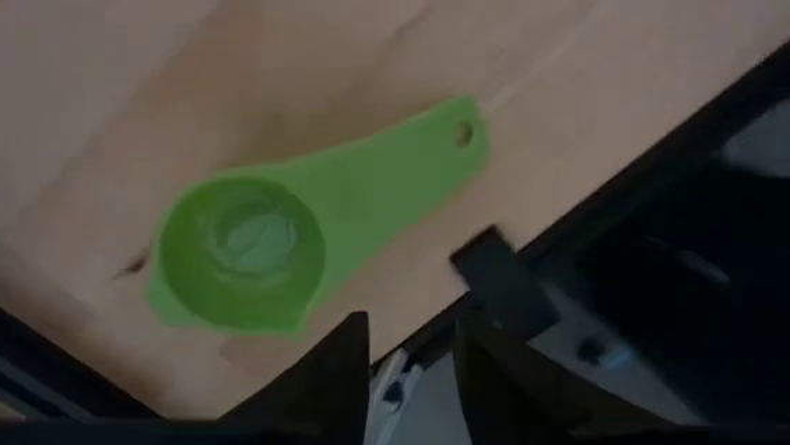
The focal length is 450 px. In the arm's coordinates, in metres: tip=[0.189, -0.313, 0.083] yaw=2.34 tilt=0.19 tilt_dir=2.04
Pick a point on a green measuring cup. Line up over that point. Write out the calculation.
Green measuring cup: pixel (241, 255)
Spot straight below the gripper: (366, 226)
Offset right in the image ≈ -0.051 m
Offset up in the image ≈ -0.014 m
Image right, in the arm's axes = (cos(yaw), sin(yaw)) = (cos(2.34), sin(2.34)) = (-0.696, 0.718)
Image up, in the arm's axes = (-sin(yaw), cos(yaw)) = (-0.718, -0.696)
Move = offset right × image right + offset up × image up = -0.051 × (-0.696, 0.718) + (-0.014) × (-0.718, -0.696) = (0.046, -0.027) m
Target = tip + move = (0.189, -0.313) + (0.046, -0.027) = (0.235, -0.340) m
Length of the move = √(0.046² + (-0.027)²) = 0.053 m
Lined up before moving (within 0.02 m)? 0.053 ≥ 0.02, so no
